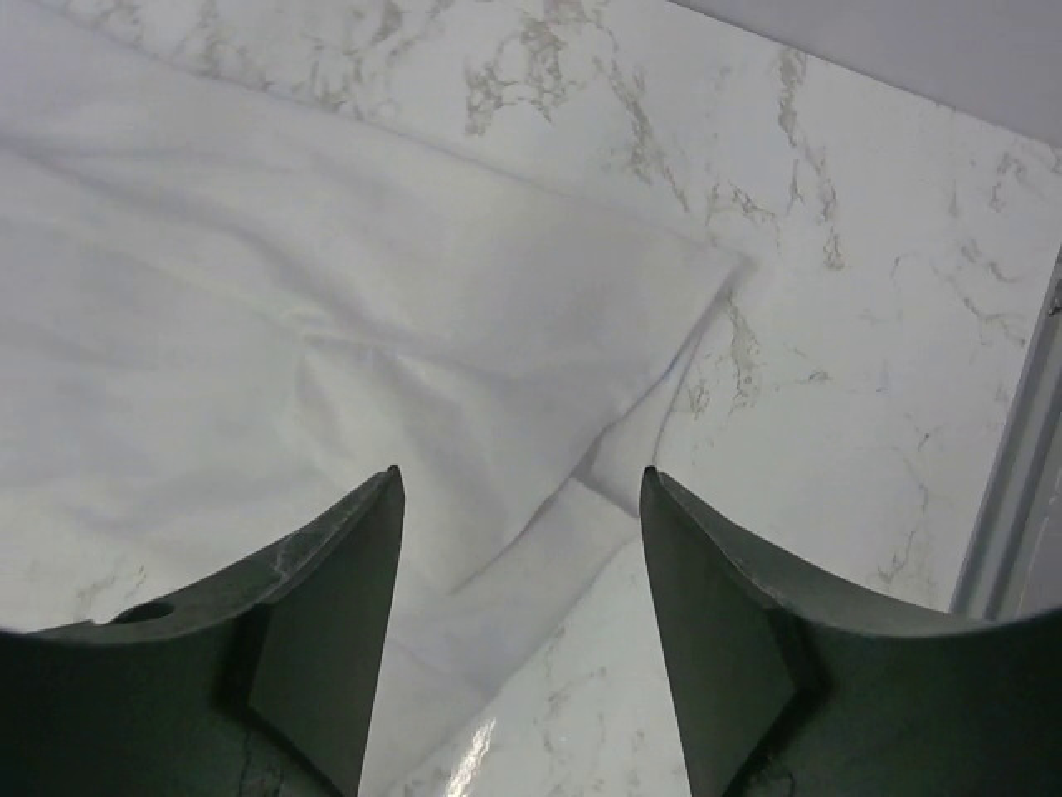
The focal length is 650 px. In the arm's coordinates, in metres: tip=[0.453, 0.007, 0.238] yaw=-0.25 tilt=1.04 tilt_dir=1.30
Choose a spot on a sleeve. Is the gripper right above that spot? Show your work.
Sleeve: pixel (548, 565)
Where the gripper would land: (514, 504)
Offset right in the picture ≈ 0.019 m
Offset up in the picture ≈ -0.034 m
Picture right, in the arm's axes = (cos(yaw), sin(yaw)) = (cos(-0.25), sin(-0.25)) = (0.969, -0.247)
Picture up, in the arm's axes = (-sin(yaw), cos(yaw)) = (0.247, 0.969)
Move = offset right × picture right + offset up × picture up = 0.019 × (0.969, -0.247) + (-0.034) × (0.247, 0.969) = (0.010, -0.038) m
Target = tip + move = (0.453, 0.007) + (0.010, -0.038) = (0.463, -0.031) m
Distance to move = √(0.010² + (-0.038)²) = 0.039 m
Lined up (within 0.02 m)? 0.039 ≥ 0.02, so no
